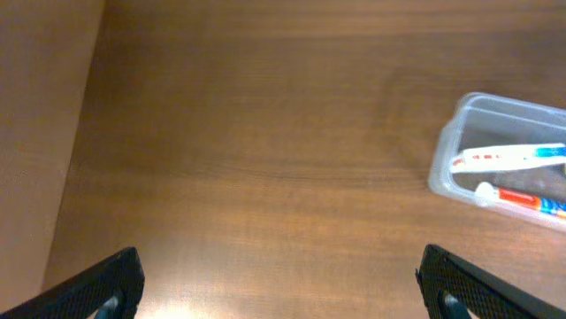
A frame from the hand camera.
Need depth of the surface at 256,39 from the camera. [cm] It's roughly 55.2 cm from the lens.
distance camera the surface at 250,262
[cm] 46.7 cm from the camera.
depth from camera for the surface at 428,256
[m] It's roughly 0.092 m from the lens.
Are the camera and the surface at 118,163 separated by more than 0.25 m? Yes
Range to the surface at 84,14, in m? 0.589 m from the camera.
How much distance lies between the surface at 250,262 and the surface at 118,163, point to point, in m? Estimated: 0.316 m.
